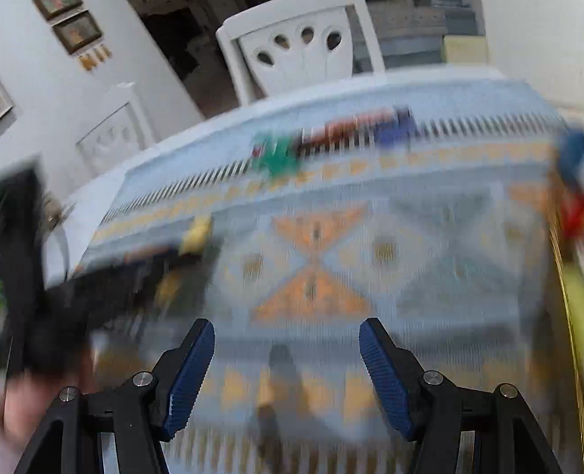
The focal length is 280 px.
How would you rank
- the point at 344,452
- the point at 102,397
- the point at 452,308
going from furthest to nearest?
the point at 452,308 > the point at 344,452 > the point at 102,397

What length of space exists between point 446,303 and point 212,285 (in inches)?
6.90

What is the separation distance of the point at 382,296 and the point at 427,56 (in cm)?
195.3

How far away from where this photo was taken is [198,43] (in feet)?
10.323

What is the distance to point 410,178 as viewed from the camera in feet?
0.702

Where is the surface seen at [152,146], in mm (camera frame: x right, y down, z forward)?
(-300, -200, 523)

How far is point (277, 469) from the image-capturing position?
0.116 metres

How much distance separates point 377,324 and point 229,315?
12.0cm

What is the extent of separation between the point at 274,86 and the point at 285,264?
1.889 feet

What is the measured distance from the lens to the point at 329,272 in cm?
18.8

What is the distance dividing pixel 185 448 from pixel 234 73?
29.49 inches

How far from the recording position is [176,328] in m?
0.204

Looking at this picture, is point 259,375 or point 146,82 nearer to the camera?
point 259,375

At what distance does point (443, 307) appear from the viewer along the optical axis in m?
0.144

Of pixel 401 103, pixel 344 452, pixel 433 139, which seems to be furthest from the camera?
pixel 401 103

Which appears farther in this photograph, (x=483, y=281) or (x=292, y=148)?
(x=292, y=148)

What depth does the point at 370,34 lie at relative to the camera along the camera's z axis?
1.574 feet

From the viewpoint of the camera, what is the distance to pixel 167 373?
7.7cm

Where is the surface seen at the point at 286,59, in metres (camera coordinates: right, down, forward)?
(-0.010, -0.433, 0.571)

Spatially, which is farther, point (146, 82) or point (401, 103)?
point (146, 82)

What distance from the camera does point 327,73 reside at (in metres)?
0.567

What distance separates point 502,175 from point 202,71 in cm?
398.4

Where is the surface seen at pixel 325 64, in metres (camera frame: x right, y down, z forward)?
(0.081, -0.407, 0.554)
